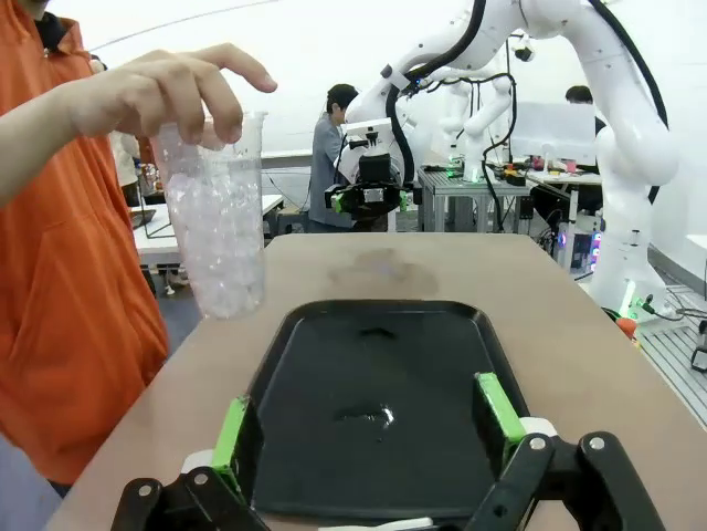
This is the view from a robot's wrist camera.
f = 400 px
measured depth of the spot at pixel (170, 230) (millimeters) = 976
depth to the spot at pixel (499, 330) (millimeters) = 489
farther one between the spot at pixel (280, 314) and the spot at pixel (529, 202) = spot at pixel (529, 202)
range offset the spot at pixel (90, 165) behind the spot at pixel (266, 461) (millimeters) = 103
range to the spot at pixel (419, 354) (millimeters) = 447
